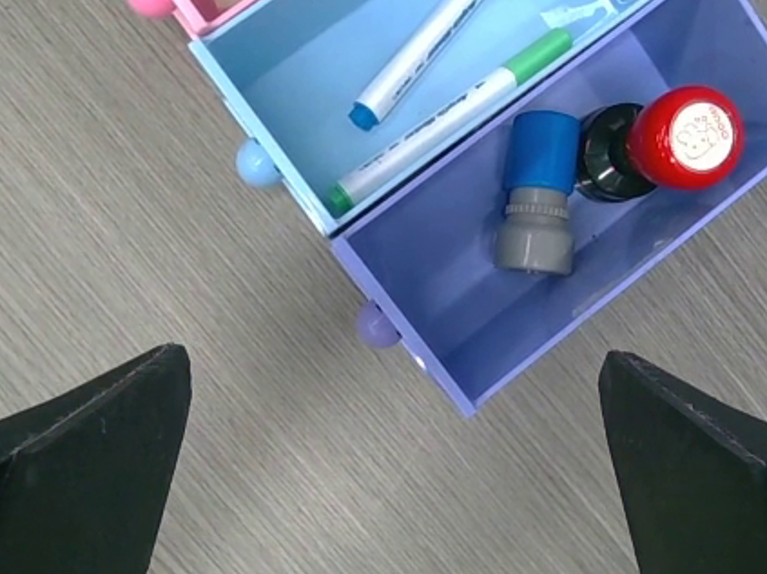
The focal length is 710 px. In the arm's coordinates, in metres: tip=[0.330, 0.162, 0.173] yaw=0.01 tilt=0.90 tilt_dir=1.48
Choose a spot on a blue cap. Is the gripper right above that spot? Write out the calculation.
Blue cap: at (544, 136)
Spot straight below the gripper: (357, 333)
Error right in the picture ≈ 0.074 m
Error up in the picture ≈ 0.077 m
Picture right, in the arm's axes = (cos(yaw), sin(yaw)) = (cos(0.01), sin(0.01)) = (1.000, 0.010)
Picture up, in the arm's axes = (-sin(yaw), cos(yaw)) = (-0.010, 1.000)
Move = error right * picture right + error up * picture up = 0.074 * (1.000, 0.010) + 0.077 * (-0.010, 1.000) = (0.073, 0.078) m
New position = tip + move = (0.330, 0.162) + (0.073, 0.078) = (0.403, 0.240) m
Length of the move = sqrt(0.073^2 + 0.078^2) = 0.107 m
Lined up (within 0.02 m)? 0.107 >= 0.02, so no
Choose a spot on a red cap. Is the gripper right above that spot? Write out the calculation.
Red cap: at (686, 140)
Spot straight below the gripper: (357, 333)
Error right in the picture ≈ 0.107 m
Error up in the picture ≈ 0.067 m
Picture right, in the arm's axes = (cos(yaw), sin(yaw)) = (cos(0.01), sin(0.01)) = (1.000, 0.010)
Picture up, in the arm's axes = (-sin(yaw), cos(yaw)) = (-0.010, 1.000)
Move = error right * picture right + error up * picture up = 0.107 * (1.000, 0.010) + 0.067 * (-0.010, 1.000) = (0.106, 0.068) m
New position = tip + move = (0.330, 0.162) + (0.106, 0.068) = (0.436, 0.230) m
Length of the move = sqrt(0.106^2 + 0.068^2) = 0.126 m
Lined up (within 0.02 m)? 0.126 >= 0.02, so no
